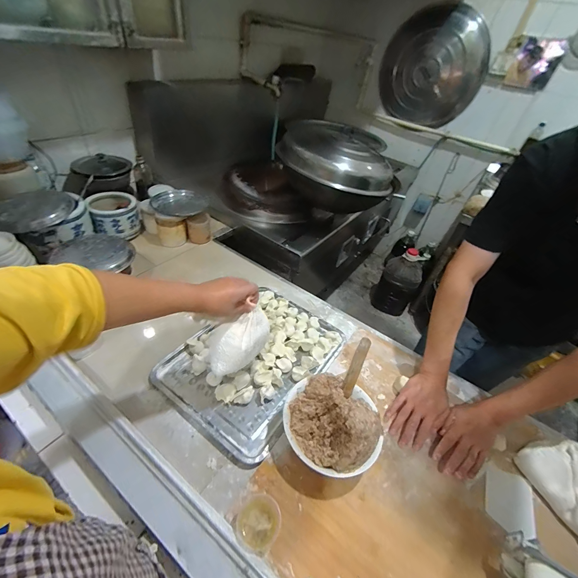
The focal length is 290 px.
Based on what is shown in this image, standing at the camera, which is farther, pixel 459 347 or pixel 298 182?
pixel 298 182

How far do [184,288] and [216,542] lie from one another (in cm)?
39.3

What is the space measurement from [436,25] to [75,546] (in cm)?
247.5

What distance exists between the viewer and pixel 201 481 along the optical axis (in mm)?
533

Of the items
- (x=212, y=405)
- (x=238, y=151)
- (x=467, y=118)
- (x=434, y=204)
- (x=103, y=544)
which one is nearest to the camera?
(x=103, y=544)

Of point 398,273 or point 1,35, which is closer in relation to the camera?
point 1,35

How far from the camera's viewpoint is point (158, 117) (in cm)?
127.4

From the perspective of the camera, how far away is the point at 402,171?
195.6 centimetres

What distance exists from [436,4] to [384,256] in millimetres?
1599

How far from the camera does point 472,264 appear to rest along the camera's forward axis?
623mm

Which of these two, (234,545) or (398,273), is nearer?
(234,545)

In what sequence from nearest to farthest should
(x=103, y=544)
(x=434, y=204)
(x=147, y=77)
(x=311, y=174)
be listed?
1. (x=103, y=544)
2. (x=311, y=174)
3. (x=147, y=77)
4. (x=434, y=204)

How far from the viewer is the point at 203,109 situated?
136.7 cm

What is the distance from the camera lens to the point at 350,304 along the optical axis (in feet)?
6.817

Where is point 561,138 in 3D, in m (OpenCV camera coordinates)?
(0.512, -0.283, 0.536)

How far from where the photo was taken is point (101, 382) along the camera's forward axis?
0.654 metres

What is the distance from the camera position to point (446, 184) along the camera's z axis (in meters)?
2.000

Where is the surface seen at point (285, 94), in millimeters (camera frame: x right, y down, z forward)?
(-22, -1163, 1709)

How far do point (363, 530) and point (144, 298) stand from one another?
1.725 feet

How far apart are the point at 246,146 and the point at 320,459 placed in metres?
1.574

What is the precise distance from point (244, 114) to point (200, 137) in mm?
273

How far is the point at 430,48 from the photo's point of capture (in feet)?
5.645

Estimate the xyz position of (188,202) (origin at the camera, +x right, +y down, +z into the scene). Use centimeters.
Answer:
(-38.3, -33.0, 108.9)
